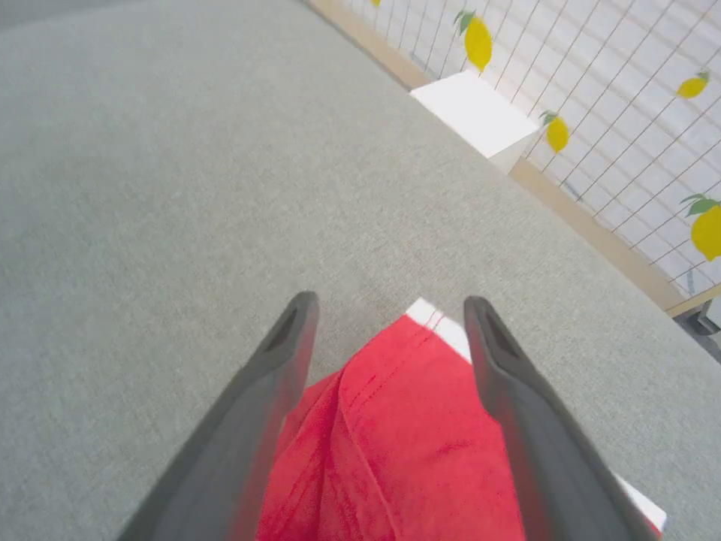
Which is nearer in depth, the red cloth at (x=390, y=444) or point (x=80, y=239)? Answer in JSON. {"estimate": "red cloth at (x=390, y=444)"}
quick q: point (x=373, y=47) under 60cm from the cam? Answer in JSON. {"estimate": false}
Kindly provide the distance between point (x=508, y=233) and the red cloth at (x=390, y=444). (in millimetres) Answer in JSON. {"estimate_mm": 203}
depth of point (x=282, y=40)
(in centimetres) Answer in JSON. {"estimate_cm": 38.0}
